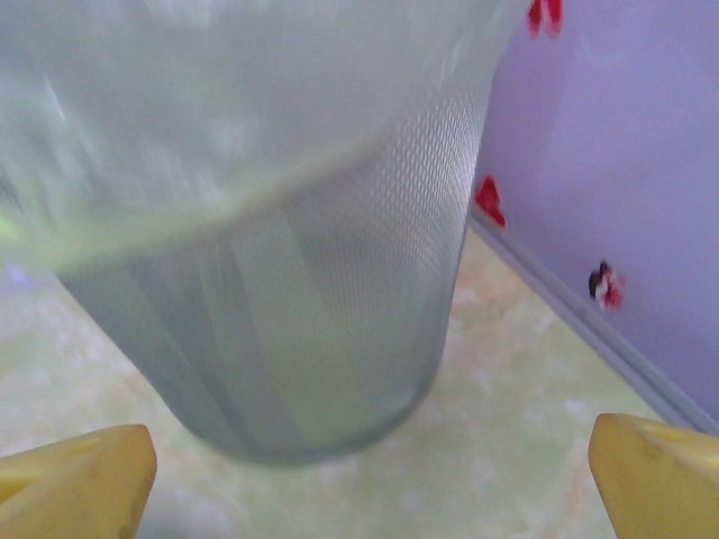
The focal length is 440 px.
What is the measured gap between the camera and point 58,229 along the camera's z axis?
125 mm

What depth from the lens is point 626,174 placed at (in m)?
0.326

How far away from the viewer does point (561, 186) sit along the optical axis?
39.5 cm

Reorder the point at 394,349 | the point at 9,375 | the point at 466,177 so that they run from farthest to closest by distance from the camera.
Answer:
1. the point at 9,375
2. the point at 394,349
3. the point at 466,177

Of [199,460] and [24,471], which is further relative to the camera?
[199,460]

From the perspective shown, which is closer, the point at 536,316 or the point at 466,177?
the point at 466,177

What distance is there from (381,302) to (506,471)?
15.2 centimetres

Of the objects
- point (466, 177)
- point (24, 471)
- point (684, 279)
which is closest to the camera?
point (24, 471)

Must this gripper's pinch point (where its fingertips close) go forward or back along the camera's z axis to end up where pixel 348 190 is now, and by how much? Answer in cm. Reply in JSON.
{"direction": "forward", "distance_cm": 3.6}

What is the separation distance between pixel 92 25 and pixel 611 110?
34.2cm

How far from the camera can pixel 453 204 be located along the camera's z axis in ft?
0.567

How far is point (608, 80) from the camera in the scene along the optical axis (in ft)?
1.036

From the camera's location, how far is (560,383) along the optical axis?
11.73 inches

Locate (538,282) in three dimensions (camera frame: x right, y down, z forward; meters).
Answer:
(0.164, 0.011, 0.406)

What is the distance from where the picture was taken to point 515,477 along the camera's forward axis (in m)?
0.255

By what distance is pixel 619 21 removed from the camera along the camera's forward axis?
29.4 centimetres

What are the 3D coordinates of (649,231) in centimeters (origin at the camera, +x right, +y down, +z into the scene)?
(21.4, -2.9, 32.2)

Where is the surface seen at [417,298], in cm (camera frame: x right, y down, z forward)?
(2.5, 1.3, 19.9)

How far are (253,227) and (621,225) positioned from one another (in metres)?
0.323

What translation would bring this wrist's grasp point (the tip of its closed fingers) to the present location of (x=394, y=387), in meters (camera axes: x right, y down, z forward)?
(0.016, 0.029, 0.149)

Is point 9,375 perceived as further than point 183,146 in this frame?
Yes

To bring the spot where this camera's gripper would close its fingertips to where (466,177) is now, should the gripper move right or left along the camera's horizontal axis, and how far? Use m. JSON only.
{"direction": "right", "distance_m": 0.039}

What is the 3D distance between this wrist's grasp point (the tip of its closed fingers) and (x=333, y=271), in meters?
0.072

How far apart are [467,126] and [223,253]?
0.090 meters

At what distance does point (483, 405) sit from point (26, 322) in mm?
386

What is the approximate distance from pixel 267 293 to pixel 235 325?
21 millimetres

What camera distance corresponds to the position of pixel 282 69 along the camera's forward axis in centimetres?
9.6
